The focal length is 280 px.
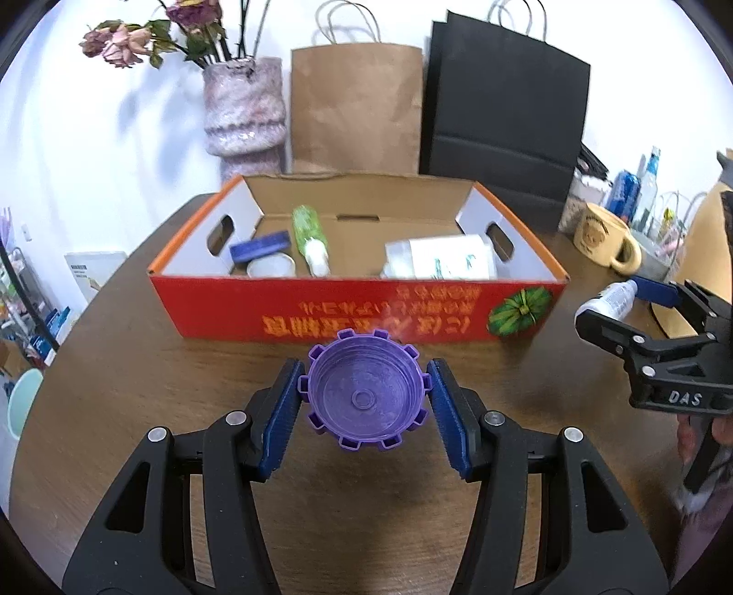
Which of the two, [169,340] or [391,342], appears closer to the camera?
[391,342]

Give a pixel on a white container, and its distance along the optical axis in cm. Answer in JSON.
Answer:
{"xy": [440, 262], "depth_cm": 19.6}

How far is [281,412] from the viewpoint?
8.1 centimetres

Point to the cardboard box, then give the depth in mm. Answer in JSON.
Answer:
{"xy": [356, 315], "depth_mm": 188}

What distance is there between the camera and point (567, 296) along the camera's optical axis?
27.7 centimetres

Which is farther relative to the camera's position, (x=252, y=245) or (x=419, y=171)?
(x=419, y=171)

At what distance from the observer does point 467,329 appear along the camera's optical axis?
0.207 metres

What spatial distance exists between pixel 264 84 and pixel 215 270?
263 millimetres

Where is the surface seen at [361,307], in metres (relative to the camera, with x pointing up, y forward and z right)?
(-0.011, 0.183, -0.002)

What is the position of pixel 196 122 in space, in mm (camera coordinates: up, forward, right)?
(314, 392, -316)

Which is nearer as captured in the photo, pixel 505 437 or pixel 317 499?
pixel 505 437

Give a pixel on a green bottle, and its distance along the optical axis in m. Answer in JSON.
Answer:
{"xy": [309, 228], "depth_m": 0.290}

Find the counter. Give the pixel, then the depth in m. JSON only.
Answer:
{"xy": [138, 366], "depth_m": 0.174}

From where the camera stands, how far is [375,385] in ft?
0.350

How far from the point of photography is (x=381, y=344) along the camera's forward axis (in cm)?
11.4

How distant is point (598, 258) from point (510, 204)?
18.3 centimetres

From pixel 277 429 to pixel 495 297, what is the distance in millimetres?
164

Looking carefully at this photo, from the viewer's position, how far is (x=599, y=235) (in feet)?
1.076

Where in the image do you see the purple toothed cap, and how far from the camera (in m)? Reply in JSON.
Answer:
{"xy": [365, 397], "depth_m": 0.104}

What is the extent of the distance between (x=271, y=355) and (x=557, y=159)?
46.1 cm

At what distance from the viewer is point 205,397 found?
16.7 centimetres

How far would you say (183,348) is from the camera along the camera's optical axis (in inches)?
7.72
